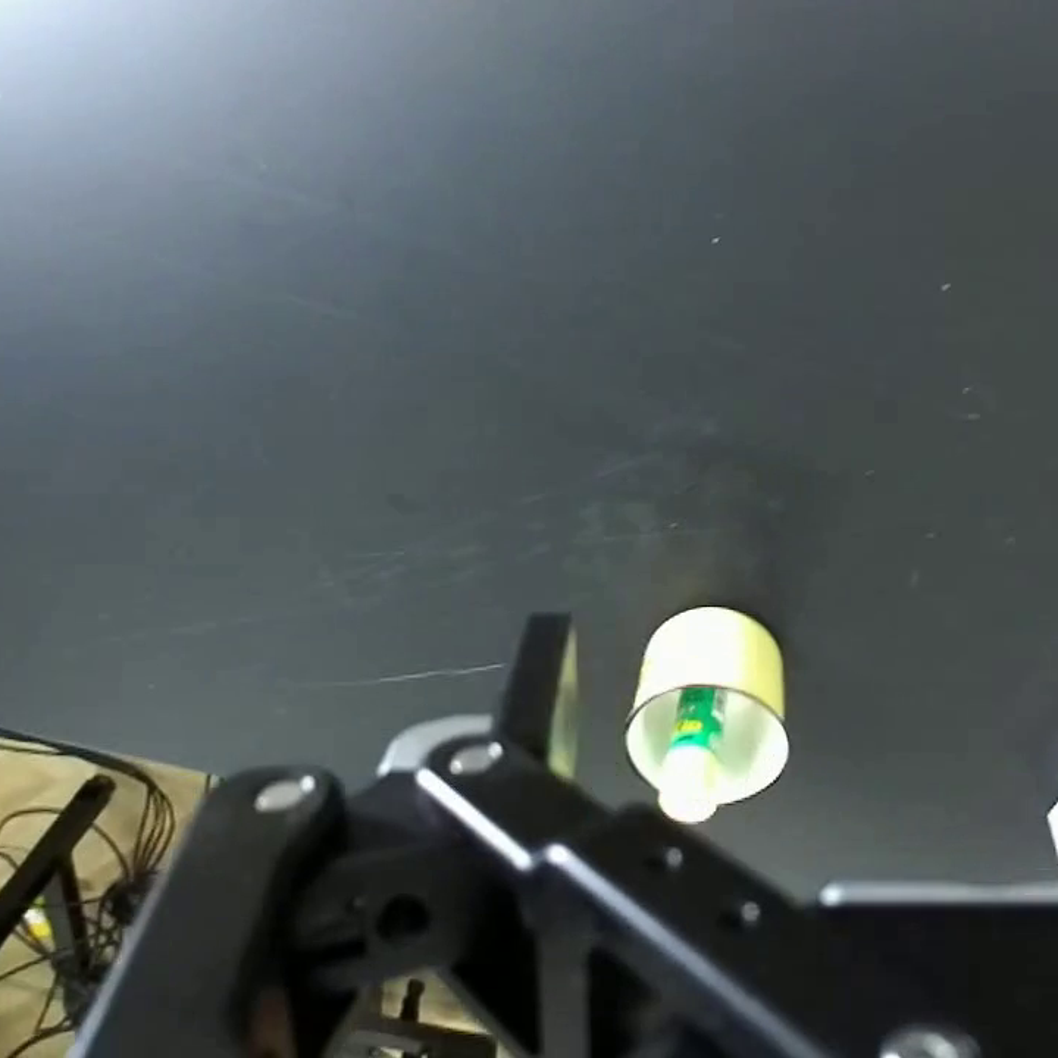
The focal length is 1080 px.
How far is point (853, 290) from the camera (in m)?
0.561
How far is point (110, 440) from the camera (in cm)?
65.7
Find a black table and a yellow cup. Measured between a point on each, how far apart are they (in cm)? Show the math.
Black table: at (897, 368), depth ≈ 58.1 cm
Yellow cup: at (710, 648), depth ≈ 63.5 cm
Difference in the image plane ≈ 18.5 cm
Depth difference = 63.5 − 58.1 = 5.4 cm
Straight-line distance = √(difference in the image plane² + depth difference²) = √(18.5² + 5.4²) = 19.3 cm
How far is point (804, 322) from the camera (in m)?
0.572
